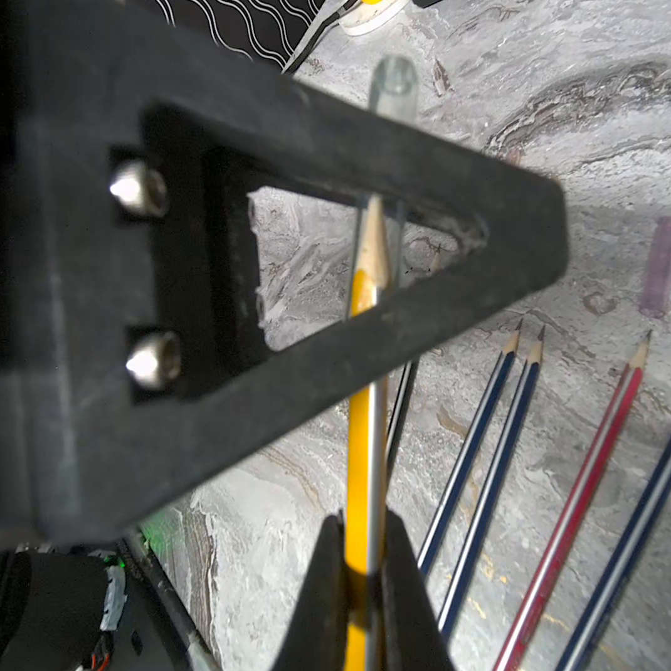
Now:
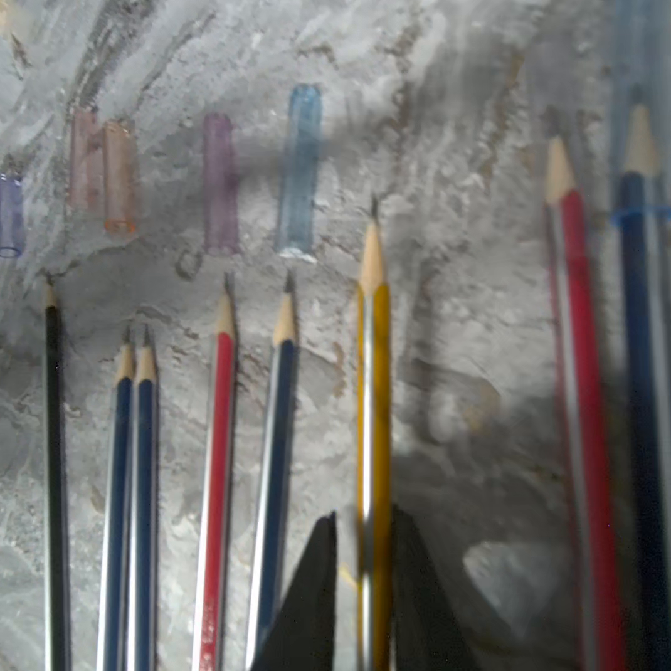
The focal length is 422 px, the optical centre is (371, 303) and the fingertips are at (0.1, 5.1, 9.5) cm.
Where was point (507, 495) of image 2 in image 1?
out of view
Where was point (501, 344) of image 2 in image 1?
out of view
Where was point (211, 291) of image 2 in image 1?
[618, 331]
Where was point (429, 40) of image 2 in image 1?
out of view
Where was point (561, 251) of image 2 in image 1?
out of view
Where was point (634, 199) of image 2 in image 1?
out of view
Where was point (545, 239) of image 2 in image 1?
out of view
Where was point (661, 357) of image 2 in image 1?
out of view
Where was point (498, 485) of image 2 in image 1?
out of view
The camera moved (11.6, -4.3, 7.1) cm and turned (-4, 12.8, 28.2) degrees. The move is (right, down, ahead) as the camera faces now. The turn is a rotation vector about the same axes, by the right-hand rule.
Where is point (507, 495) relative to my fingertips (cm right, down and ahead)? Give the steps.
In image 1: out of view, so can't triangulate
Depth by eye ≈ 8.8 cm
Right of the camera ≈ 2.8 cm
Down from the camera ≈ 3.7 cm
Offset = (right, down, depth) − fingertips = (2.8, 3.7, 8.8) − (0.1, 5.1, 9.5) = (2.7, -1.4, -0.7) cm
Between the fingers? maybe
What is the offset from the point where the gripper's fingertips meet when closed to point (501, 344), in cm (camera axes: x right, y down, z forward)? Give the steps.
In image 1: out of view, so can't triangulate
Depth by eye ≈ 9.2 cm
Right of the camera = (x − centre x) × depth / focal length = (501 − 371) × 9.2 / 422 = 2.8 cm
Down from the camera = (y − centre y) × depth / focal length = (344 − 303) × 9.2 / 422 = 0.9 cm
Offset = (right, down, depth) − fingertips = (2.8, 0.9, 9.2) − (0.1, 5.1, 9.5) = (2.7, -4.2, -0.3) cm
Between the fingers? no
